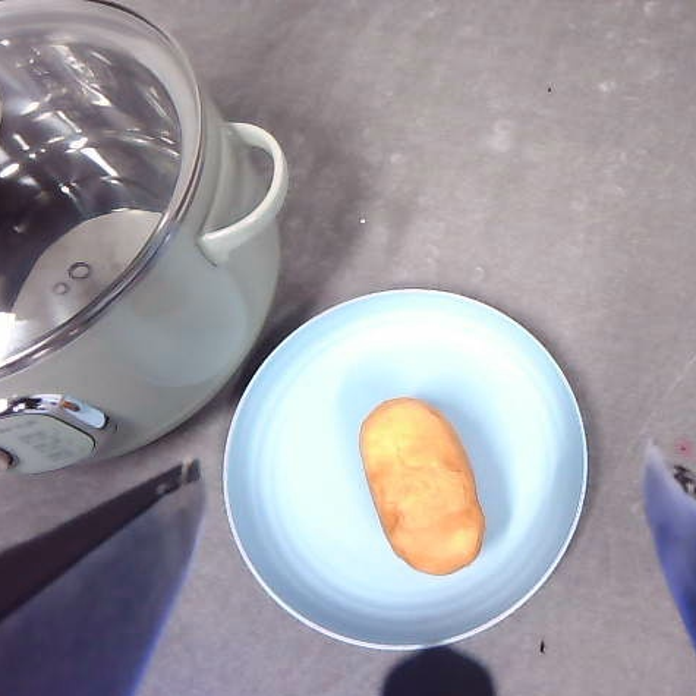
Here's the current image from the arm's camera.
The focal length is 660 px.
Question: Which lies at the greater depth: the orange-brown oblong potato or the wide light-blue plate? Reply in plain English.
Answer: The wide light-blue plate is the farther one.

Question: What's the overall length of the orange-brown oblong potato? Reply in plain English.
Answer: Around 8.9 centimeters, longest side.

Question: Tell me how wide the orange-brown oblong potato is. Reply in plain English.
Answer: Somewhere near 5.1 centimeters.

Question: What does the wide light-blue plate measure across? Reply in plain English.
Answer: Just about 19.9 centimeters.

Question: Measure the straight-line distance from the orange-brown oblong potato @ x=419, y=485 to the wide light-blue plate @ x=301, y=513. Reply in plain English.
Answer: Roughly 8.9 centimeters.

